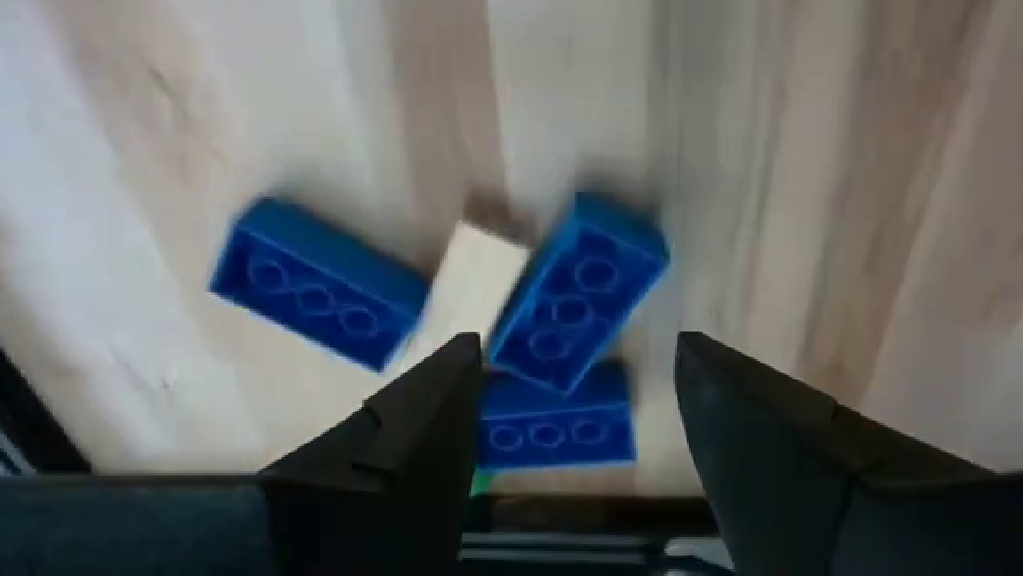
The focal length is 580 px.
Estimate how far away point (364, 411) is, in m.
0.073
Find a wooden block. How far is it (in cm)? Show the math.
Position in the image: (485, 258)
Edge pixels: (430, 296), (493, 324)
Size in pixels = sqrt((493 - 430)^2 + (324 - 296)^2) = 69 px
Actual size ≈ 2.4 cm
Distance from the camera = focal length * actual size / size in pixels = 580 * 2.4 / 69 = 20.2 cm
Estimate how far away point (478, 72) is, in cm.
17.0
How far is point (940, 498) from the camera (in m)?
0.047
